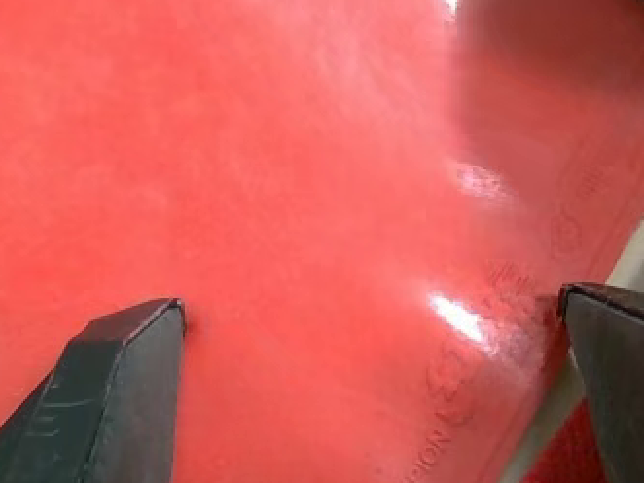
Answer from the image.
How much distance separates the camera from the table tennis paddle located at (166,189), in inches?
about 4.6 in
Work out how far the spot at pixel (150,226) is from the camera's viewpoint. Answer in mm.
about 115 mm
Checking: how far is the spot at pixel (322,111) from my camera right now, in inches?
about 4.9 in
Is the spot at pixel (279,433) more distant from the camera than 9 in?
no
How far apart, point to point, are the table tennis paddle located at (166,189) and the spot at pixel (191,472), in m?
about 0.042 m
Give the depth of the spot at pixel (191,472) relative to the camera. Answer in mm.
about 104 mm
